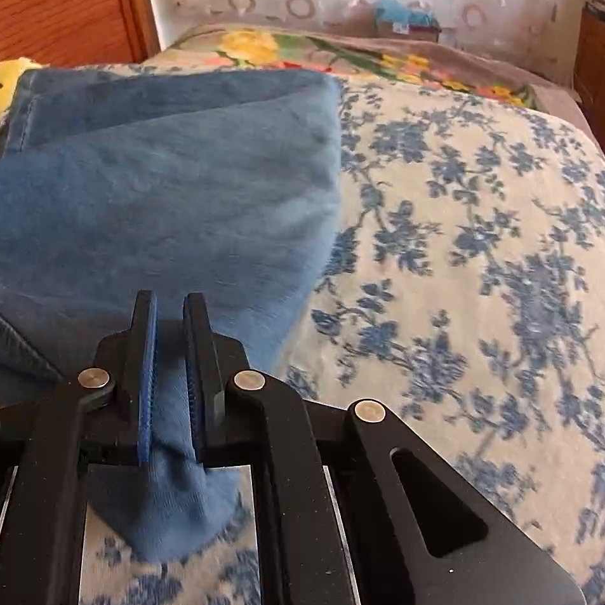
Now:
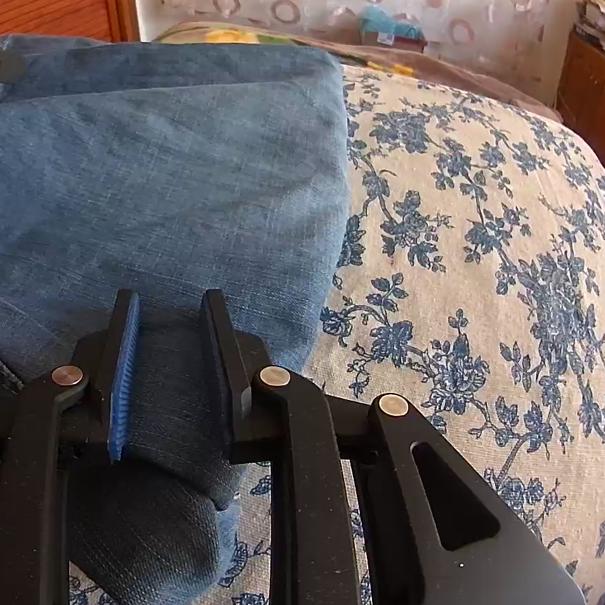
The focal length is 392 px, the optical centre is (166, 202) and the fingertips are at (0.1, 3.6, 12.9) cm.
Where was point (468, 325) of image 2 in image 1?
[450, 324]
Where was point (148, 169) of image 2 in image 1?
[161, 196]
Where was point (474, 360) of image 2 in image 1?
[454, 355]
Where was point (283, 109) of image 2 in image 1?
[278, 132]
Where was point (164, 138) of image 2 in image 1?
[175, 171]
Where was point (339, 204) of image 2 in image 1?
[330, 209]
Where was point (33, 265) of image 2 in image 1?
[66, 275]
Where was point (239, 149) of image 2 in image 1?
[239, 171]
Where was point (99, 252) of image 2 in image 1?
[119, 262]
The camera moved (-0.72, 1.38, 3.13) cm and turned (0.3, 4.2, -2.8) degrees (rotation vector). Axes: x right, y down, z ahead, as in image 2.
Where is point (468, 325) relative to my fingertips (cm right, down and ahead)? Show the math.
Same point in image 1: (450, 324)
Lens distortion: too large to triangulate
Depth by eye ≈ 13.0 cm
Right of the camera ≈ 13.5 cm
Down from the camera ≈ 5.5 cm
From the fingertips = (right, down, depth) − fingertips = (13.5, 5.5, 13.0) − (0.1, 3.6, 12.9) = (13.4, 1.9, 0.1) cm
Would closing now pinch that exact spot? no
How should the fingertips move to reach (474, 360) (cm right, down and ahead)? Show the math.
Same point in image 1: (454, 355)
Lens distortion: too large to triangulate
Depth by eye ≈ 11.7 cm
Right of the camera ≈ 13.0 cm
Down from the camera ≈ 6.6 cm
From the fingertips = (right, down, depth) − fingertips = (13.0, 6.6, 11.7) − (0.1, 3.6, 12.9) = (12.9, 3.0, -1.2) cm
Would closing now pinch that exact spot? no
